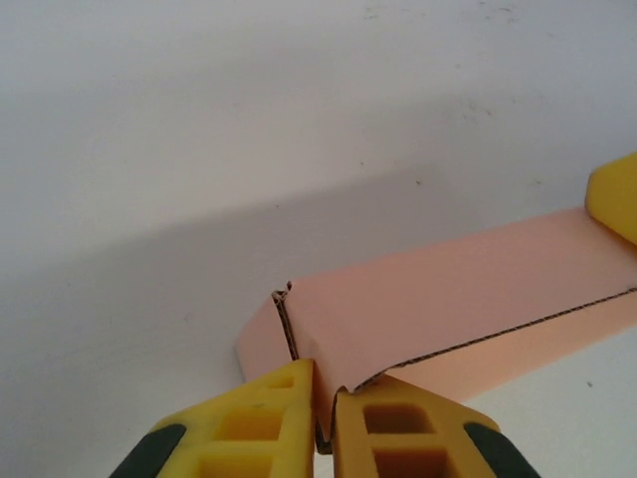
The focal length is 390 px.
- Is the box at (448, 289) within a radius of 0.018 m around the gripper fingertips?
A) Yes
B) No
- B) No
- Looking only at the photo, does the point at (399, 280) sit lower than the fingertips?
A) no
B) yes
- A) no
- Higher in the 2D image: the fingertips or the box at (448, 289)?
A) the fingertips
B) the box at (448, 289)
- B) the box at (448, 289)
